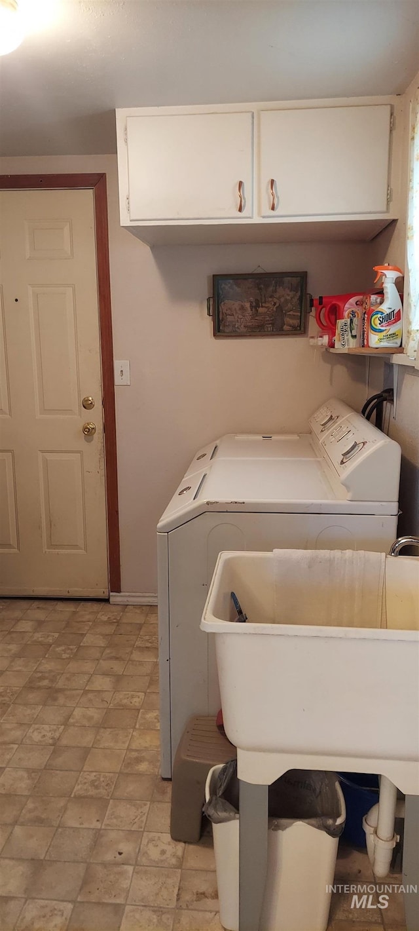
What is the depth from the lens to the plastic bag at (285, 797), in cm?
154.8
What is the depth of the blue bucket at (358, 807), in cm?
165.1
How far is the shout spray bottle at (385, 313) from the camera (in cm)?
197.9
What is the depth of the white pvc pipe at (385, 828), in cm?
133.8
